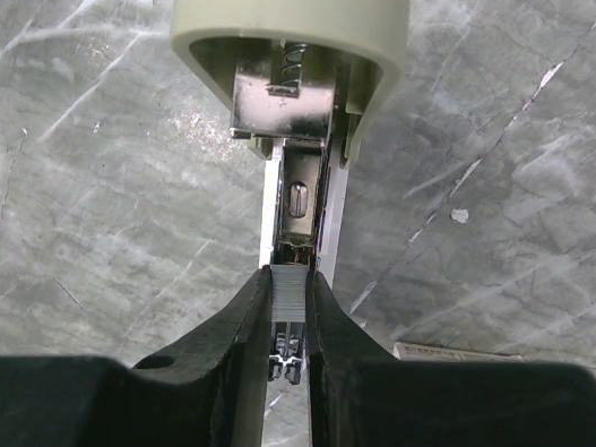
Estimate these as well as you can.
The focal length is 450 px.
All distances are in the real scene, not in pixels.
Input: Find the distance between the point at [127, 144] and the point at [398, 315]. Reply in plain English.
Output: As the crow flies, the point at [127, 144] to the point at [398, 315] is 5.1 inches.
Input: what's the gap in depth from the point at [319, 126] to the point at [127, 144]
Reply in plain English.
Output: The front-to-back separation from the point at [319, 126] back to the point at [127, 144] is 2.6 inches.
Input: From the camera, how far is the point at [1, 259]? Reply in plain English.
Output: The point at [1, 259] appears at a camera distance of 7.7 inches.
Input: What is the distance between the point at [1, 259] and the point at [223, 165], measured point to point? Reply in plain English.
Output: The point at [1, 259] and the point at [223, 165] sit about 4.4 inches from each other.
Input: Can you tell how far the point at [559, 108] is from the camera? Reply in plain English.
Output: The distance from the camera to the point at [559, 108] is 6.0 inches.
